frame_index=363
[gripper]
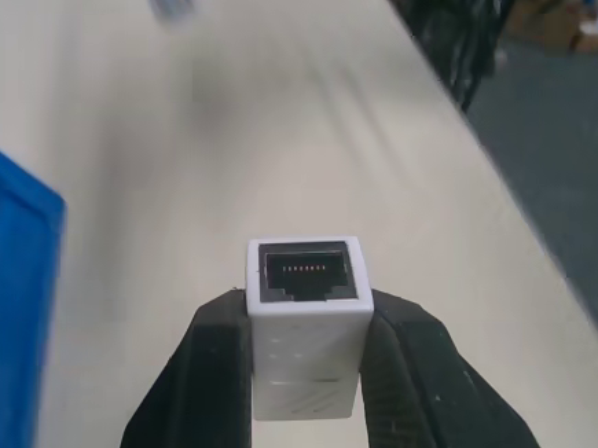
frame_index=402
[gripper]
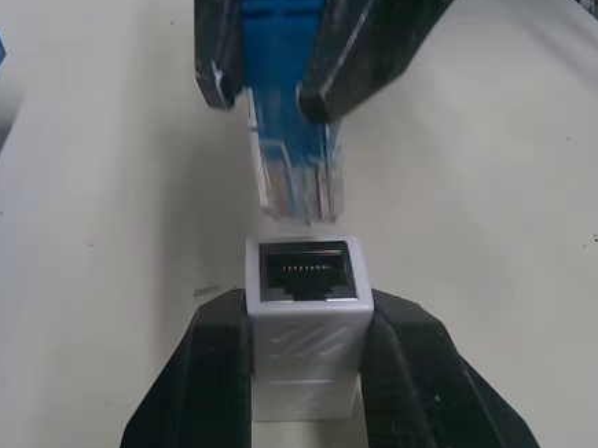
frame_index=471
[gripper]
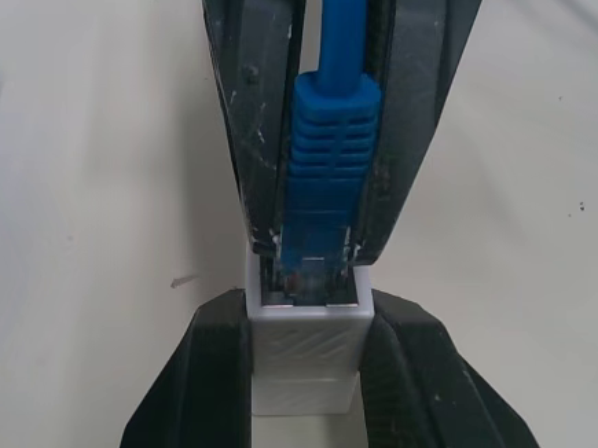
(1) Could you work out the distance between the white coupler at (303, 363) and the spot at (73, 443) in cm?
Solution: 5.4 cm
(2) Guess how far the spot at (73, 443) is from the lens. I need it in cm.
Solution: 10.6 cm
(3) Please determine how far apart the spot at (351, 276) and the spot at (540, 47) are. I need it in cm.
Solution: 16.8 cm
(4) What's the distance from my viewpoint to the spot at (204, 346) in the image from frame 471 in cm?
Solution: 7.3 cm
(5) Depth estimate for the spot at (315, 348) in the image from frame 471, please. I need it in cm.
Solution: 8.8 cm
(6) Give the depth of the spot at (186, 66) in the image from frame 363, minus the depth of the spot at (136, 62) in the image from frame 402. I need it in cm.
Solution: 15.9 cm
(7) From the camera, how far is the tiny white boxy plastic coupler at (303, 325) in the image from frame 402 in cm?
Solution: 8.6 cm
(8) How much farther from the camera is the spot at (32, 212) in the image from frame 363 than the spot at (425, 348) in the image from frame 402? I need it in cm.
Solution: 10.5 cm
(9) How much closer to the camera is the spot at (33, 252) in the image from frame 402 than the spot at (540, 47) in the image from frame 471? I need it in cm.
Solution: 7.2 cm
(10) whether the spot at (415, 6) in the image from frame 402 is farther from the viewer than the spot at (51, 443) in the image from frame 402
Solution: no
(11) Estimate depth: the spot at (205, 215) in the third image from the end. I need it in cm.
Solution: 27.1 cm
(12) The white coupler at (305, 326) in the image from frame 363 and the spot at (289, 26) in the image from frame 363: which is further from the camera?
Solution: the spot at (289, 26) in the image from frame 363
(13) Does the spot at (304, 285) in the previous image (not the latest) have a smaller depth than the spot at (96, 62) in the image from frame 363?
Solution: yes
